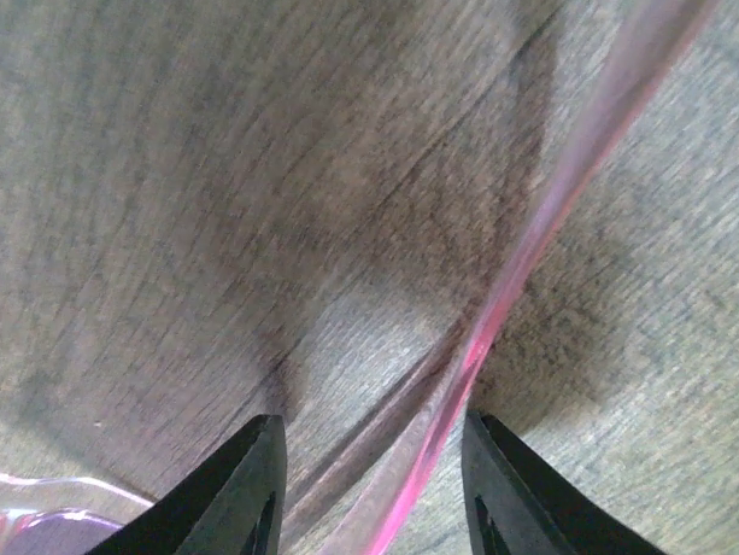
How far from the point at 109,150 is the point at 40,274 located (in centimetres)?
3.3

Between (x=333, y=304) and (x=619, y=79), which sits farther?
(x=333, y=304)

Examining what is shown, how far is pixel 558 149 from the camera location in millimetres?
69

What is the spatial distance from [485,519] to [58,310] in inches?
3.67

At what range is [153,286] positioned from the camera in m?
0.09

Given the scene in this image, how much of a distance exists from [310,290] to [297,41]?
4.1cm

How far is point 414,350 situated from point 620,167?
0.150ft

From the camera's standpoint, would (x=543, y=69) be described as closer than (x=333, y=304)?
Yes

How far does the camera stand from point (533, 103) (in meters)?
0.07

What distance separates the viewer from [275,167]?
0.247 ft

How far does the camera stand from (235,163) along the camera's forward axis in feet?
0.25

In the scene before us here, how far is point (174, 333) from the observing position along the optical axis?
0.09 meters

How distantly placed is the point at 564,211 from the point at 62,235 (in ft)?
0.29

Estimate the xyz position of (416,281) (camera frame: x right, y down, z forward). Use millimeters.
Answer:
(8, 1, 82)

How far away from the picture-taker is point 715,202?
70 millimetres

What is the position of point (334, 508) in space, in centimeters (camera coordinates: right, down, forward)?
(-0.8, 5.6, 11.3)

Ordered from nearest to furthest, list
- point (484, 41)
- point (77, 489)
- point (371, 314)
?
point (484, 41)
point (371, 314)
point (77, 489)

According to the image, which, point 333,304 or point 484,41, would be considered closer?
point 484,41

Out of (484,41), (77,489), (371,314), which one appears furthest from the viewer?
(77,489)

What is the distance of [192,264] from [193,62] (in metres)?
0.04

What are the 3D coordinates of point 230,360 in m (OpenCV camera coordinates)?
(-0.028, 0.017, 0.095)

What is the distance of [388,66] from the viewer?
0.218 feet

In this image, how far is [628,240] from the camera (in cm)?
7.4
